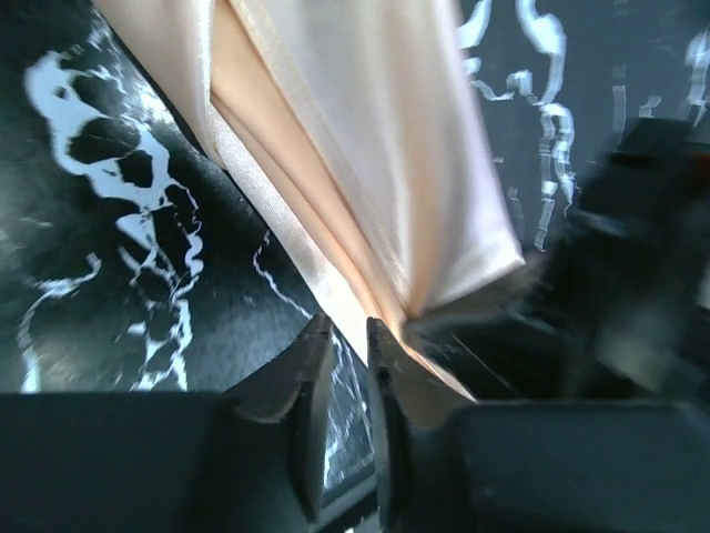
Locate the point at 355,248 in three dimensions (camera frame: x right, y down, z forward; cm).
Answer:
(0.0, -0.8, 16.1)

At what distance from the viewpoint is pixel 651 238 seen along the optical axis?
79 millimetres

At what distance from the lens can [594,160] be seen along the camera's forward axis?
23.0 cm

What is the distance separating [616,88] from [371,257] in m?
0.161

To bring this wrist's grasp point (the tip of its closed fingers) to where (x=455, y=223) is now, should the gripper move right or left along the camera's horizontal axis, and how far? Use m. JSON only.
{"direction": "right", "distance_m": 0.044}

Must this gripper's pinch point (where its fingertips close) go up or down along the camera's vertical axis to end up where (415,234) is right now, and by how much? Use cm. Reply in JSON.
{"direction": "up", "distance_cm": 3.4}

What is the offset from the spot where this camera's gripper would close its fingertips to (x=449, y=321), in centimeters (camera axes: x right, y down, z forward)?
(3.5, -0.1, 0.6)

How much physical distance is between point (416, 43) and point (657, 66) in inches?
6.58

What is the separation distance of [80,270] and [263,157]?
6.2 centimetres

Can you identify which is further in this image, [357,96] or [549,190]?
[549,190]

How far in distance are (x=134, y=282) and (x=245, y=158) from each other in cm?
5.1

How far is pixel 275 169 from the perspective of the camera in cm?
13.8

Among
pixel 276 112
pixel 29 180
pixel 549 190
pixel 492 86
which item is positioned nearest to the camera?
pixel 29 180

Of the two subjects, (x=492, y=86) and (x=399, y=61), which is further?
(x=492, y=86)

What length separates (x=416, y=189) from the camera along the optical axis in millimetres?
171

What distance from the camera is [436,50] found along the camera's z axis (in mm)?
152

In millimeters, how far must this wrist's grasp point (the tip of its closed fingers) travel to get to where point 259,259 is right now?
40

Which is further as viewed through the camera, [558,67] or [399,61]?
[558,67]

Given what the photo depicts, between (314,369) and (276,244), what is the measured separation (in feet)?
0.206

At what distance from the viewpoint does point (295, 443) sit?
7.6 cm

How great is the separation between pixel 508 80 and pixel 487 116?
17 mm

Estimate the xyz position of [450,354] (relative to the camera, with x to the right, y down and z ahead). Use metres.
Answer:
(0.036, 0.032, 0.163)

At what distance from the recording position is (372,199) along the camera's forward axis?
0.159 meters

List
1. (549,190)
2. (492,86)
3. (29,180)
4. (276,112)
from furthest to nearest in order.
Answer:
(549,190)
(492,86)
(276,112)
(29,180)

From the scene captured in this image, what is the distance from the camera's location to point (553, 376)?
12.8cm

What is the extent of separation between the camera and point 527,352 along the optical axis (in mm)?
133

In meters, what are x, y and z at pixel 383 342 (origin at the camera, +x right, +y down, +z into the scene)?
(0.007, 0.019, 0.116)
